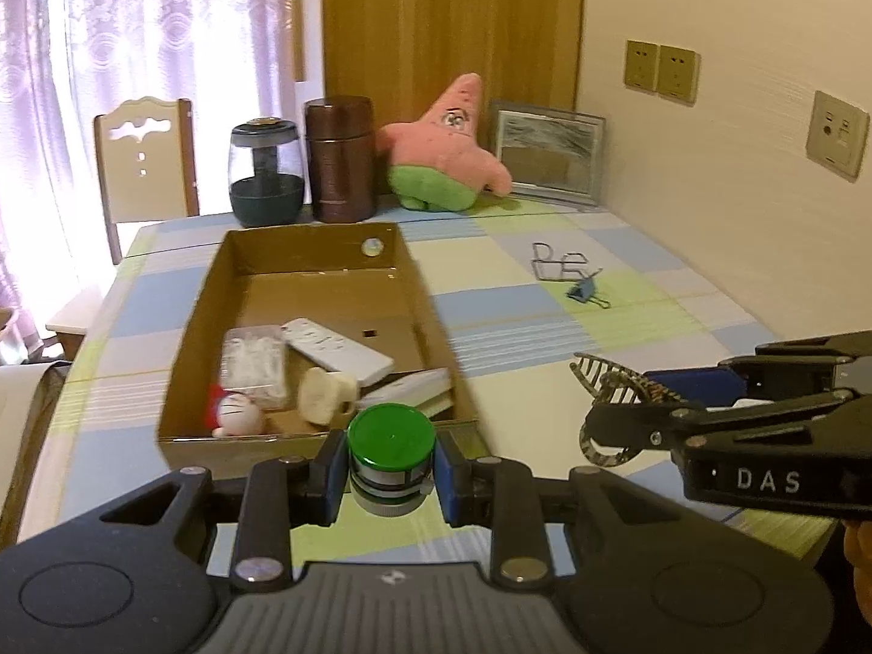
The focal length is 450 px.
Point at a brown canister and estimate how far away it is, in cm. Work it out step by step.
Position in the image: (341, 156)
Endpoints: (307, 161), (375, 158)
Size in the image = √((375 - 307)² + (161 - 158)²) = 68 px
Real size ≈ 10.6 cm
Depth = focal length × real size / size in the image = 450 × 10.6 / 68 = 70.1 cm
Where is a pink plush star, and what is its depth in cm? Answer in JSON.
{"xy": [447, 145], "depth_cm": 66.3}
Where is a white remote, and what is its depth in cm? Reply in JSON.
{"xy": [339, 348], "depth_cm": 40.1}
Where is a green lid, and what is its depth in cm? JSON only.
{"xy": [389, 438], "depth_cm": 14.4}
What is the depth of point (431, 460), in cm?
14.1
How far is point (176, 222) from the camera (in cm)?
71.3
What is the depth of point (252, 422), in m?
0.314
